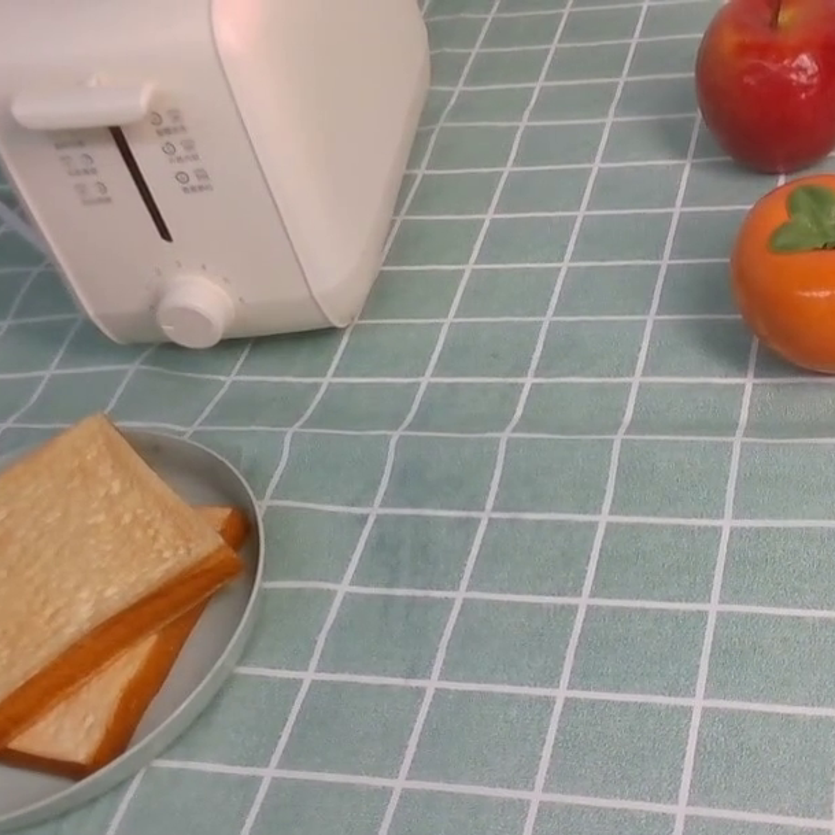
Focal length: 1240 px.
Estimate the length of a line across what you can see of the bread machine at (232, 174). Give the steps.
Real size ≈ 17.9 cm
Edges: (6, 174), (403, 174)
Apparent size = 403 − 6 = 397 px
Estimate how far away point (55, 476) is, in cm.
48.3
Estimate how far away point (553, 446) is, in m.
0.507
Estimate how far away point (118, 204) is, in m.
0.508
